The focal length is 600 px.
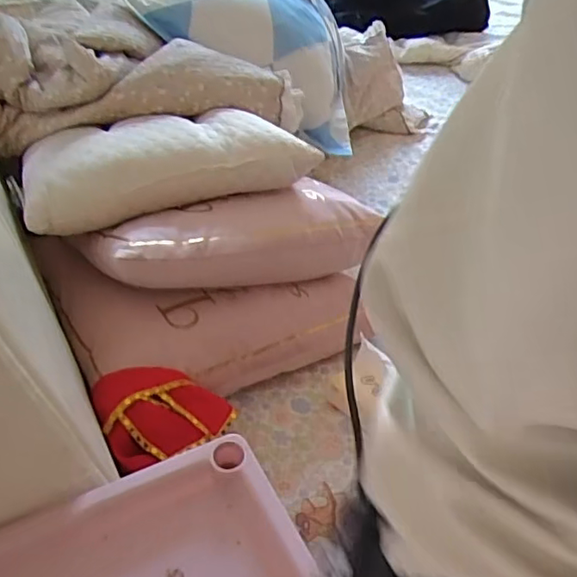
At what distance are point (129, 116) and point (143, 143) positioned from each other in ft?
0.354

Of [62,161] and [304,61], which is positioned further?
[304,61]

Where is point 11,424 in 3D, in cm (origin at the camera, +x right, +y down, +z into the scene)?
(-21.2, 10.4, 45.7)

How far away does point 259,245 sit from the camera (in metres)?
0.693

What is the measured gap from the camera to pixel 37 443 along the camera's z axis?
17.89 inches

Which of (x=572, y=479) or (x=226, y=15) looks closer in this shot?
(x=572, y=479)

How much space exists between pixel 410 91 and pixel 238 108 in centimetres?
73.3

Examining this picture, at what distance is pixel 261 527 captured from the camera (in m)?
0.448

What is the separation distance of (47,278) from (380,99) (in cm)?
76.7

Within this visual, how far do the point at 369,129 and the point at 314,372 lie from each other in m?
0.638

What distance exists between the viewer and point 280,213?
2.470 feet

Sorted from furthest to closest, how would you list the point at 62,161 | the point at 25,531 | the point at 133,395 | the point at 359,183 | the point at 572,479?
1. the point at 359,183
2. the point at 62,161
3. the point at 133,395
4. the point at 25,531
5. the point at 572,479

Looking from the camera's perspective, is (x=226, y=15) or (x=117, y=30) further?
(x=226, y=15)

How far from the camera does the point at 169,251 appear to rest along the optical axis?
2.078 ft

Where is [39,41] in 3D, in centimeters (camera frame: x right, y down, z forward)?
(-35.4, -35.0, 84.5)

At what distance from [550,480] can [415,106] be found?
47.36 inches

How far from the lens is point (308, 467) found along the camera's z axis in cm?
68.4

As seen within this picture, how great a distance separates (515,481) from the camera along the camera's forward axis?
0.259m

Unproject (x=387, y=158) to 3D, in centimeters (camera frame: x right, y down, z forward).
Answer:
(19.6, -25.7, 117.1)

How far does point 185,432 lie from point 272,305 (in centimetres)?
20.0

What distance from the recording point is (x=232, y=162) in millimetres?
709

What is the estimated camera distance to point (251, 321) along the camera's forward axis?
72.4 centimetres

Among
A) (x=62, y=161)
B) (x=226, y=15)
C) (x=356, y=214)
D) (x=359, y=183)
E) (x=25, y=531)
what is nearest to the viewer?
(x=25, y=531)
